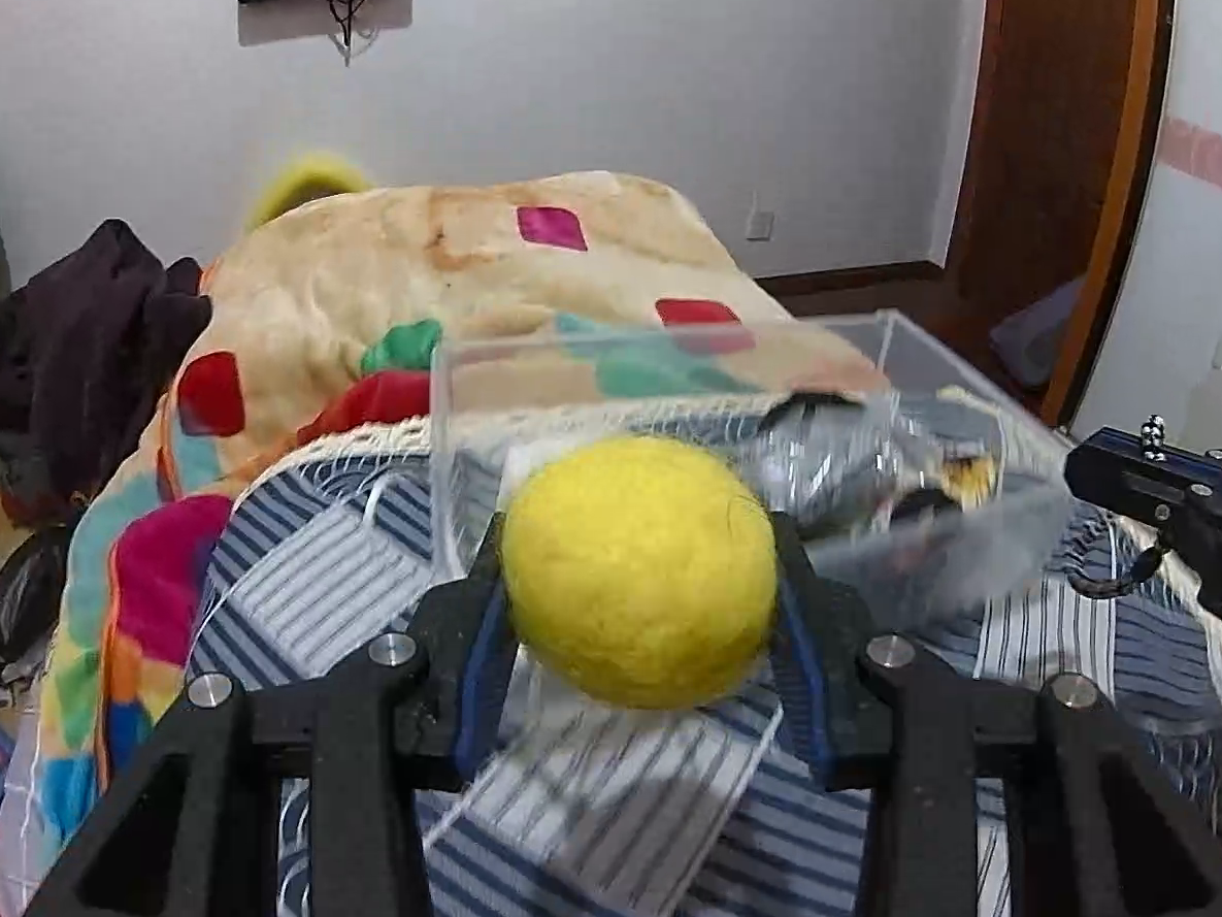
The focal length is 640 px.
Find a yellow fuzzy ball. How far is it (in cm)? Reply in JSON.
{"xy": [634, 549], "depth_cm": 8.8}
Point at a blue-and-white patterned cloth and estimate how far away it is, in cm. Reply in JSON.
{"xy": [629, 875], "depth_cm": 14.7}
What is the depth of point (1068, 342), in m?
1.185
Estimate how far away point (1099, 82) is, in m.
1.413
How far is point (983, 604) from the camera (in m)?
0.247
